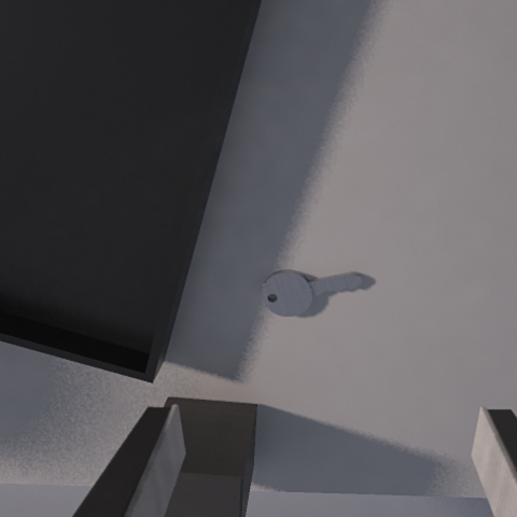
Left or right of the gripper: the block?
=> left
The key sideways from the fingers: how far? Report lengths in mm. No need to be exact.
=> left by 10
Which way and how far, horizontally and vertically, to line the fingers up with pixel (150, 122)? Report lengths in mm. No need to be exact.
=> left by 60, then up by 63
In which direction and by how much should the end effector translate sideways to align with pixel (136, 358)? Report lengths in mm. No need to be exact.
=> left by 79
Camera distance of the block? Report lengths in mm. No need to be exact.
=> 175
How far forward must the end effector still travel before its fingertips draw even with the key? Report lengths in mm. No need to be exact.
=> 74
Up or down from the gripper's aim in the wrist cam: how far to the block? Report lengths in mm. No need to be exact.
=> down by 60
